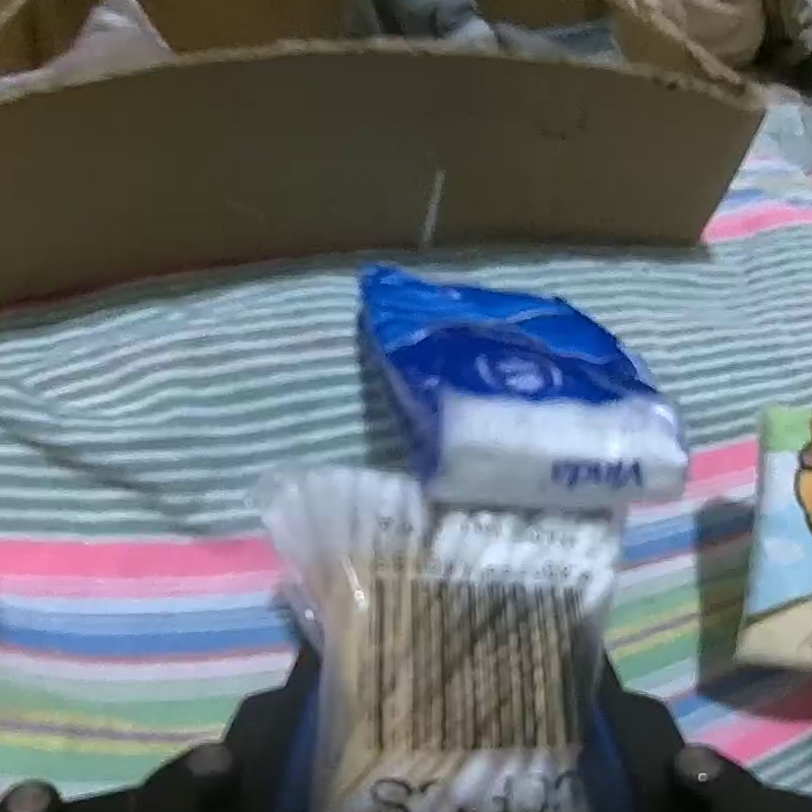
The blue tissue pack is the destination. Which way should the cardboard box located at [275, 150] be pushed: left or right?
right

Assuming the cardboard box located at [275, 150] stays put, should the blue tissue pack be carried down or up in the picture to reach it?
up

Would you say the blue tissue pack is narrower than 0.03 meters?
no

